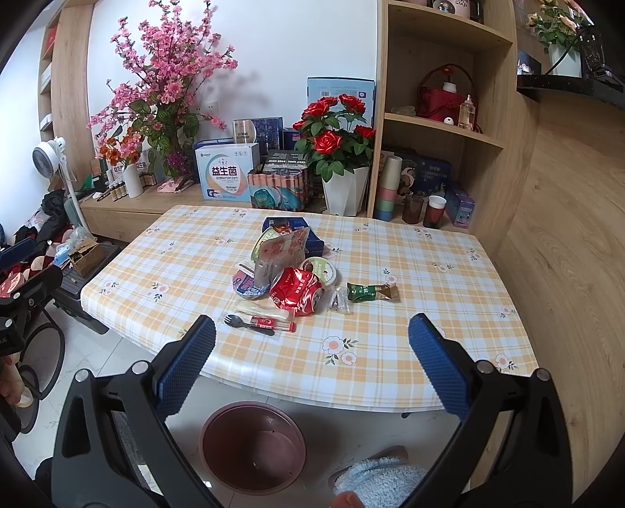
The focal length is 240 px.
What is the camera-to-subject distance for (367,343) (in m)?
0.415

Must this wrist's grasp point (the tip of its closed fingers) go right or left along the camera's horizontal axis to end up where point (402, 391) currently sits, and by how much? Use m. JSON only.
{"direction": "right", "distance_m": 0.148}

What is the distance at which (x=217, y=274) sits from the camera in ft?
1.838

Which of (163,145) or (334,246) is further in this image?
(163,145)

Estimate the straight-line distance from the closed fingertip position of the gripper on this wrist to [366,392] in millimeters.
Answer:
300

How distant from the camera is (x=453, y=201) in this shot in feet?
2.731

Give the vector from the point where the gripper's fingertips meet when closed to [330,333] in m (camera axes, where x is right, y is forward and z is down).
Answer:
(0.032, 0.306, 0.120)

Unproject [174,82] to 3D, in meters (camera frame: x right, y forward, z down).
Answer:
(-0.551, 0.661, -0.668)

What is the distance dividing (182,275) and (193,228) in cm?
23.7

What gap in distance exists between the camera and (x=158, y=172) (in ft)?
3.924

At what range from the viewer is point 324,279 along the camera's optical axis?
20.25 inches

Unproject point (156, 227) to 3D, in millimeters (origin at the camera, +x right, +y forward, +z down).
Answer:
(-574, 746, -85)

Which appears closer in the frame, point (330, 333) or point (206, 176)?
point (330, 333)

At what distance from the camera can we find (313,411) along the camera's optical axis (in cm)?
71.2

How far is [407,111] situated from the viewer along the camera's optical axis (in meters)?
0.586

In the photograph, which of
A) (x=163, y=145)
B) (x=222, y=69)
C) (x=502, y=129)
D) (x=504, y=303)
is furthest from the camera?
(x=163, y=145)

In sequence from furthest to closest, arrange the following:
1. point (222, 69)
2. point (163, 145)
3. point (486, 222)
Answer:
point (163, 145)
point (222, 69)
point (486, 222)

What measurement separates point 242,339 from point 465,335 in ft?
1.488

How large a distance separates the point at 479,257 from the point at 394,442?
2.244 feet

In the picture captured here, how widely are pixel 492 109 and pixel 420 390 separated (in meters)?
0.877

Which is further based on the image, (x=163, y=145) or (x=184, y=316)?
(x=163, y=145)

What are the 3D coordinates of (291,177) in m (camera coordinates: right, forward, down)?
(-0.073, 0.776, -0.242)

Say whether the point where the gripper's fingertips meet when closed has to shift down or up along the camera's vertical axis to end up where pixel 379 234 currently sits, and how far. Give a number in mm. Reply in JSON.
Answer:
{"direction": "up", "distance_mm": 87}

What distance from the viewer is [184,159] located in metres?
1.070

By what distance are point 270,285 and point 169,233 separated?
0.488 meters

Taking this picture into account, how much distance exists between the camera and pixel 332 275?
525 millimetres

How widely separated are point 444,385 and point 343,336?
0.374 metres
